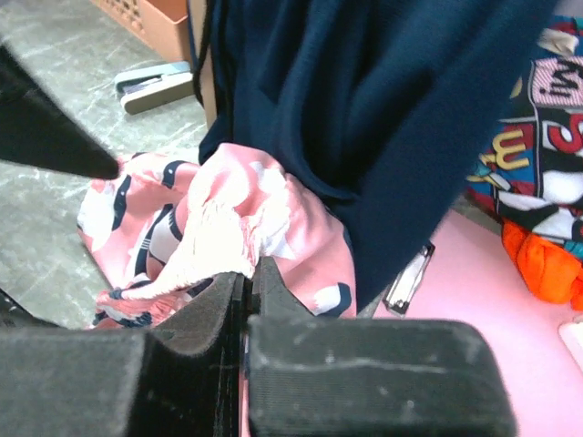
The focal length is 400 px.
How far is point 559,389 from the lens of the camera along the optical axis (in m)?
0.442

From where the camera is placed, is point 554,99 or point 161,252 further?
point 554,99

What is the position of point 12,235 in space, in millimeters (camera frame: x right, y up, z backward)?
(-323, -20, -437)

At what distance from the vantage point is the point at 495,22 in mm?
98

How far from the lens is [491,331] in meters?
0.459

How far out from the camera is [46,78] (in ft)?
1.716

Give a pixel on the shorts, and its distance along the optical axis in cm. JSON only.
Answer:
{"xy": [278, 218], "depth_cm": 15.3}

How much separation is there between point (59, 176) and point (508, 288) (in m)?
0.561

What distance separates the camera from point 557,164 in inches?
16.30

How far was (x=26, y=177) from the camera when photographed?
1.526ft

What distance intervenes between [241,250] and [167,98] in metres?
0.453

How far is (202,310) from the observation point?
0.294 ft

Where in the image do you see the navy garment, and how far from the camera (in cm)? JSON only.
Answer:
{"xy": [368, 109], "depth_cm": 14.2}

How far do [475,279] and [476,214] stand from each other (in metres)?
0.087

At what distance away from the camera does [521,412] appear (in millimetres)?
429

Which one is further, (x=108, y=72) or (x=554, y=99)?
(x=108, y=72)

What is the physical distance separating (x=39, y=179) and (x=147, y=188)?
180mm

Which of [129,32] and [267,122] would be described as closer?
[267,122]

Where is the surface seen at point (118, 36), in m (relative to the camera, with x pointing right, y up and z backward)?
(-0.254, 0.267, -0.563)
